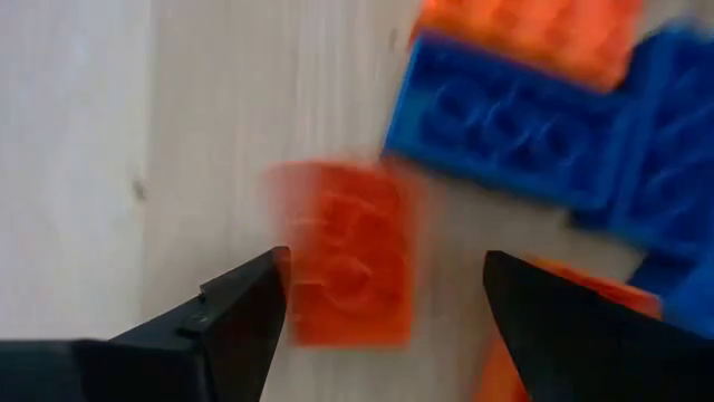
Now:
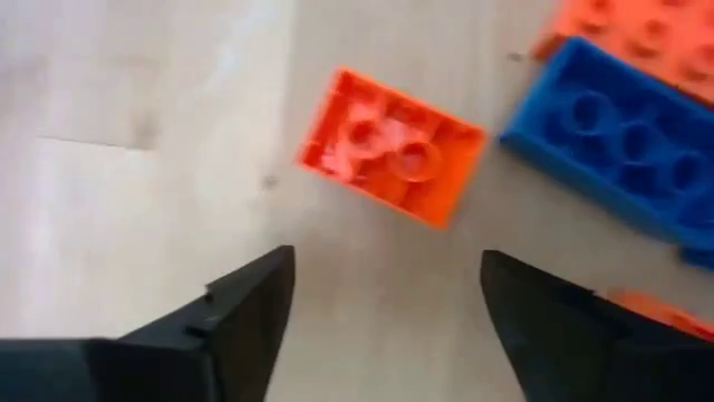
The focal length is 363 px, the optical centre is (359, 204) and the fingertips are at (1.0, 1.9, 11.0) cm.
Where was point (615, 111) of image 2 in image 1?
[482, 98]
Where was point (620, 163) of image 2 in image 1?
[499, 147]
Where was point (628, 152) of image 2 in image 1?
[507, 134]
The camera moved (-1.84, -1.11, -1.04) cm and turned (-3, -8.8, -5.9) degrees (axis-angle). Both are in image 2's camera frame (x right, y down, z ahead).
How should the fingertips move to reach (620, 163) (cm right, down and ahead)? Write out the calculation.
Same point in image 1: (499, 147)
Lens distortion: small
Corrected for the turn = (499, 147) rotated by (3, 8.8, 5.9) degrees = (576, 141)
Disparity in x = 576 - 620 = -44 px
Pixels from centre = 576 - 359 = 217 px
Depth = (focal length * move right - pixels from centre * move ahead) / disparity = (363 * (-1.84) - 217 * (-1.04)) / (-44) = (-667.92 - (-225.68)) / (-44) = -442.24 / (-44) = 10.1 cm
Right of the camera = (x - centre x) * depth / focal length = (620 - 359) * 10.1 / 363 = 7.3 cm
Down from the camera = (y - centre y) * depth / focal length = (163 - 204) * 10.1 / 363 = -1.1 cm
From the fingertips = (right, down, depth) - fingertips = (7.3, -1.1, 10.1) - (1.0, 1.9, 11.0) = (6.3, -3.0, -0.9) cm
Between the fingers? no
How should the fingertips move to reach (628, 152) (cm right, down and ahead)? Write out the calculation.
Same point in image 1: (507, 134)
Lens distortion: small
Corrected for the turn = (507, 134) rotated by (3, 8.8, 5.9) degrees = (587, 128)
Disparity in x = 587 - 628 = -41 px
Pixels from centre = 587 - 359 = 228 px
Depth = (focal length * move right - pixels from centre * move ahead) / disparity = (363 * (-1.84) - 228 * (-1.04)) / (-41) = (-667.92 - (-237.12)) / (-41) = -430.8 / (-41) = 10.5 cm
Right of the camera = (x - centre x) * depth / focal length = (628 - 359) * 10.5 / 363 = 7.8 cm
Down from the camera = (y - centre y) * depth / focal length = (152 - 204) * 10.5 / 363 = -1.5 cm
From the fingertips = (right, down, depth) - fingertips = (7.8, -1.5, 10.5) - (1.0, 1.9, 11.0) = (6.8, -3.4, -0.5) cm
Between the fingers? no
